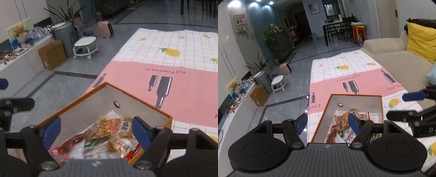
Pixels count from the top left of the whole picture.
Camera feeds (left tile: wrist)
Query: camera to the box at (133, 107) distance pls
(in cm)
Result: 39.9 centimeters.
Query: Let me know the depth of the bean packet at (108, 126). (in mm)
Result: 400 millimeters.
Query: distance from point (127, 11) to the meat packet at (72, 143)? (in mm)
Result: 3450 millimeters.
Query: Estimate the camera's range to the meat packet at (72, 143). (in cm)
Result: 38.9 centimeters.
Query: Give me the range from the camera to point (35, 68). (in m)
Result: 1.637 meters.
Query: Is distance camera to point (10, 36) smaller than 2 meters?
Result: Yep.
